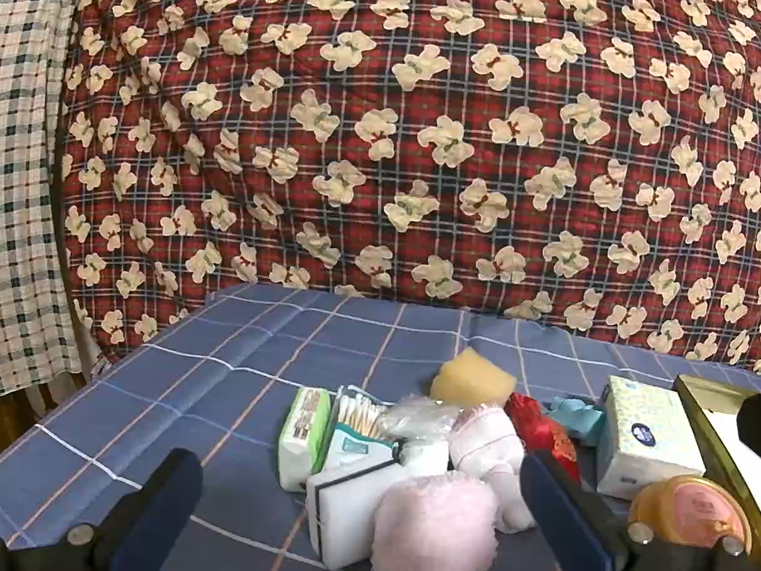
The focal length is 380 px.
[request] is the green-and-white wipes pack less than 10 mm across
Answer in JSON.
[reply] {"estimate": false}
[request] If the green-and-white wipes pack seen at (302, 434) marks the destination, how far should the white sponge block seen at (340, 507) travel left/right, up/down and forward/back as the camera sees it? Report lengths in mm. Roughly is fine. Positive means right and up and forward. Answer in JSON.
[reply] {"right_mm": -27, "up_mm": 29, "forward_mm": 52}
